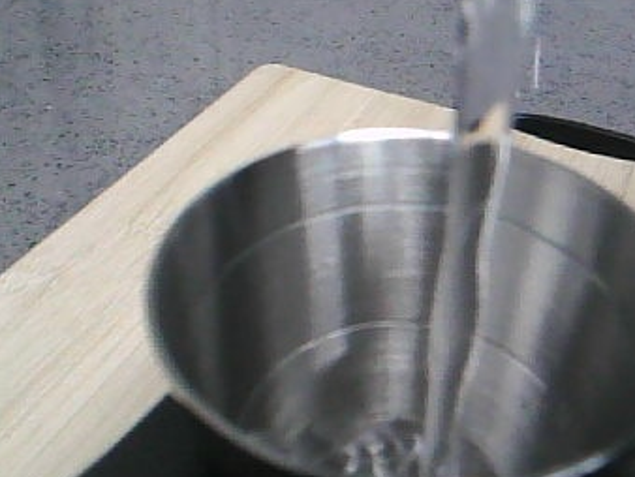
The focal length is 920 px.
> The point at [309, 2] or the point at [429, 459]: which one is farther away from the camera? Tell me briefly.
The point at [309, 2].
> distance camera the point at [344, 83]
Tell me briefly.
Looks like 14.8 in.
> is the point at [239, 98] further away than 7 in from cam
yes
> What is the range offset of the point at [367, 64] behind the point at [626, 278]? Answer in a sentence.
Depth difference is 12.6 in.
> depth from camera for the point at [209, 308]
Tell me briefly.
Looks like 4.4 in.
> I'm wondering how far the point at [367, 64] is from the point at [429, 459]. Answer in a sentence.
I'd say 13.0 in.
